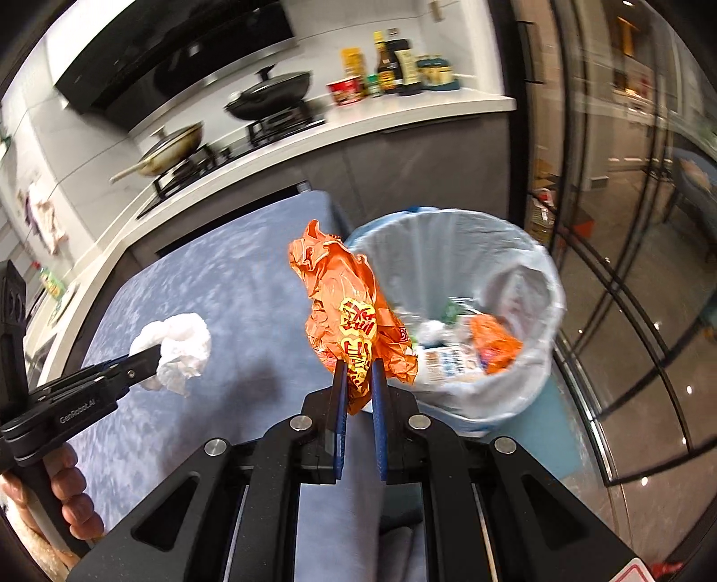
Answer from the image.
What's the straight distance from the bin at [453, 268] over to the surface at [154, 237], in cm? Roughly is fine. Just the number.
89

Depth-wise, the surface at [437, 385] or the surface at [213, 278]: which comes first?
surface at [437, 385]

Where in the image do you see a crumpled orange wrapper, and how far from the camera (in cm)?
[340, 291], 13 cm

